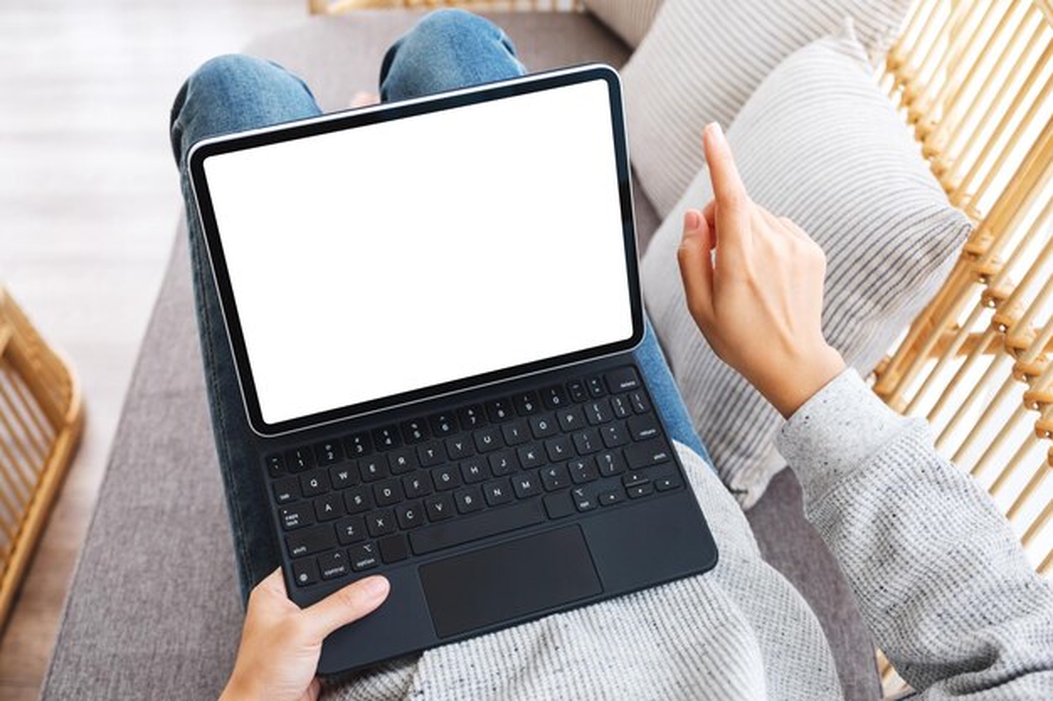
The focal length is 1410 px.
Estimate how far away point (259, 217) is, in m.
0.900
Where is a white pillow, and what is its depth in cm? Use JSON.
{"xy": [833, 200], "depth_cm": 101.8}
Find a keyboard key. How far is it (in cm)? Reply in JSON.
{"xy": [476, 527], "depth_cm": 93.4}
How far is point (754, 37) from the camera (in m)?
1.196
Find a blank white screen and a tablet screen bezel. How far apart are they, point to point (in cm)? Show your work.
Blank white screen: at (423, 249), depth ≈ 93.9 cm
Tablet screen bezel: at (375, 118), depth ≈ 89.4 cm
Gap in the image plane ≈ 8.4 cm
Depth gap = 93.9 - 89.4 = 4.5 cm
Distance = sqrt(gap in the image plane^2 + depth gap^2) = sqrt(8.4^2 + 4.5^2) = 9.5 cm
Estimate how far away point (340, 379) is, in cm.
94.9
